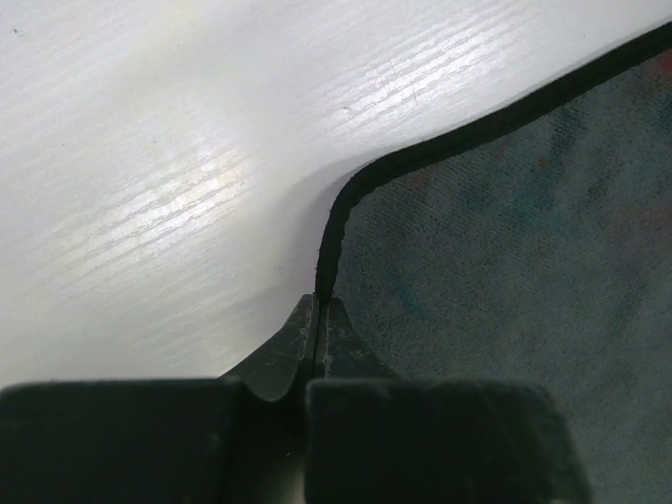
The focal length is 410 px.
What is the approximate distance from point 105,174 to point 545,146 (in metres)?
0.17

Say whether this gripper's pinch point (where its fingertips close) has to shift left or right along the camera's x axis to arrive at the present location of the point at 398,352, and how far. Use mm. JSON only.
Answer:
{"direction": "right", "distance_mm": 32}

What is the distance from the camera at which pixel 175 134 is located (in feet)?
0.48

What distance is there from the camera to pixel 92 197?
148 millimetres

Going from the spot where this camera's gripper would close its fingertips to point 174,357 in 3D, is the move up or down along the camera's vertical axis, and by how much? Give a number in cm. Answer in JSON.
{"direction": "down", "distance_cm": 2.5}

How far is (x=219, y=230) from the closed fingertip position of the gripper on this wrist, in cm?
4.9

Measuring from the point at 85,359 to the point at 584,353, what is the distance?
223 mm

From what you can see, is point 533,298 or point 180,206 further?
point 533,298

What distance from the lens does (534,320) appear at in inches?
7.38

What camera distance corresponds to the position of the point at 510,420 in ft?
0.10

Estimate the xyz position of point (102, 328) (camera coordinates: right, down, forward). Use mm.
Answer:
(-94, 28, 161)

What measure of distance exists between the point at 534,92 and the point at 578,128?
25mm

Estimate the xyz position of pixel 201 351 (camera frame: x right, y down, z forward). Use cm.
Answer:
(-5.7, 3.9, 16.9)

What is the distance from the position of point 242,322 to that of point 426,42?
130 mm

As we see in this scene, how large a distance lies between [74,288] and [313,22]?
0.13 m

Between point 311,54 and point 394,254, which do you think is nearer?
point 311,54

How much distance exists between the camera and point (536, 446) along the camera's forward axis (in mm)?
30

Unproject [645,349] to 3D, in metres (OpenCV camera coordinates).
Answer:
(0.151, 0.045, 0.200)

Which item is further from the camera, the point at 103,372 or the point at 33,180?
the point at 103,372

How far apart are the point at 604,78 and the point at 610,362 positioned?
132 millimetres

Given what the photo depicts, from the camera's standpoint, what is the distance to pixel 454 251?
17.4cm

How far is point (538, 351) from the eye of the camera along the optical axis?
0.631ft

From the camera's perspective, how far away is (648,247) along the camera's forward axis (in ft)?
0.61

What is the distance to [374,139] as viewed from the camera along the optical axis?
0.517 feet

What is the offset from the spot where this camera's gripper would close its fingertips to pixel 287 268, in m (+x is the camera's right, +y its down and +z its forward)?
(-0.015, -0.012, 0.016)
